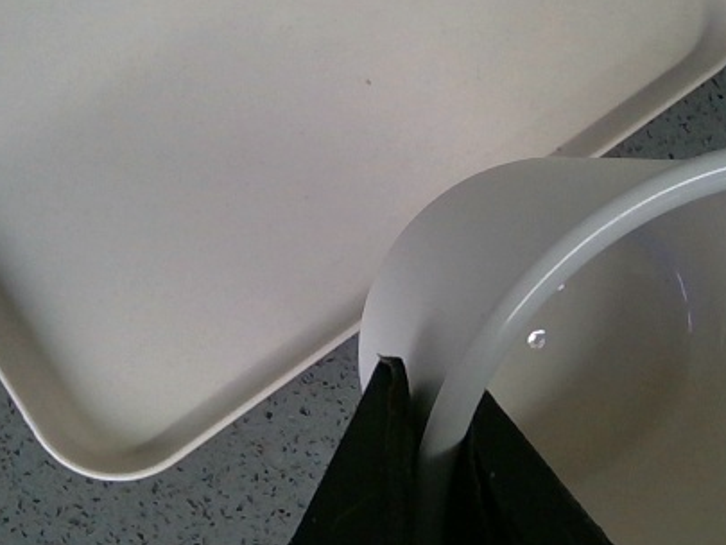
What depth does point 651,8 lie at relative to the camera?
0.881 ft

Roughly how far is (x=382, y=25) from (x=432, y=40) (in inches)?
0.77

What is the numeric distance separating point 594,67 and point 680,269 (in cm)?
12.9

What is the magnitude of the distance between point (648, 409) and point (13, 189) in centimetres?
22.0

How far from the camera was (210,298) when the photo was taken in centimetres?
25.1

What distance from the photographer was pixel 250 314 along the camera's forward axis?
25.1cm

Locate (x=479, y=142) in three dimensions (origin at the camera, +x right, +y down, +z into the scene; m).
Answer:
(0.042, -0.047, 0.259)

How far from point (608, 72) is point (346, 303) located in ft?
0.428

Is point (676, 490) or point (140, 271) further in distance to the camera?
point (140, 271)

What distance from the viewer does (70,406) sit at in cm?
24.5

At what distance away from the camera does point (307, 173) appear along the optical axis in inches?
10.12

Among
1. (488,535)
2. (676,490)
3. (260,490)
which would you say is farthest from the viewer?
(260,490)

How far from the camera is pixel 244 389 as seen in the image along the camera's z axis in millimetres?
246

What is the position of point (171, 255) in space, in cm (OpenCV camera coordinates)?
(-6.8, -0.6, 25.3)

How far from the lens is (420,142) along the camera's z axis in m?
0.259

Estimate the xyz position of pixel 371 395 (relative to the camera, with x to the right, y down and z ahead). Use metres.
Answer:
(0.001, 0.015, 0.090)

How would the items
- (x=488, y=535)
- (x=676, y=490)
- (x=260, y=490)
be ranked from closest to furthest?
(x=488, y=535) → (x=676, y=490) → (x=260, y=490)

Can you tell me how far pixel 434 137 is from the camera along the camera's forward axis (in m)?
0.259

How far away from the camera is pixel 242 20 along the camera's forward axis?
264mm

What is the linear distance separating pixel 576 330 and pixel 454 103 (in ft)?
0.392

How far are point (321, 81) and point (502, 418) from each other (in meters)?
0.200

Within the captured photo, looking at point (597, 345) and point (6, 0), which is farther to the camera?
point (6, 0)

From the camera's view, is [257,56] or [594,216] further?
[257,56]
